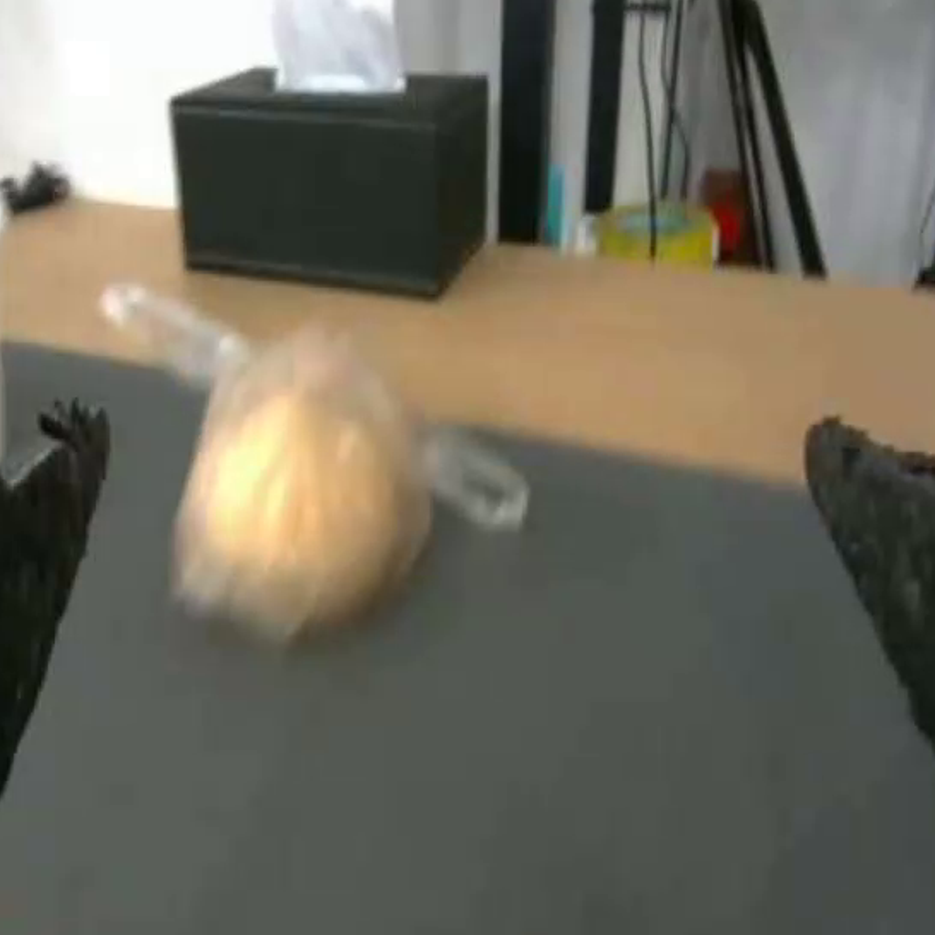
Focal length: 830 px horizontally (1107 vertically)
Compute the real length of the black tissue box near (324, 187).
22.3 centimeters.

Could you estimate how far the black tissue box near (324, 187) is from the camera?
Somewhere near 55.6 centimeters.

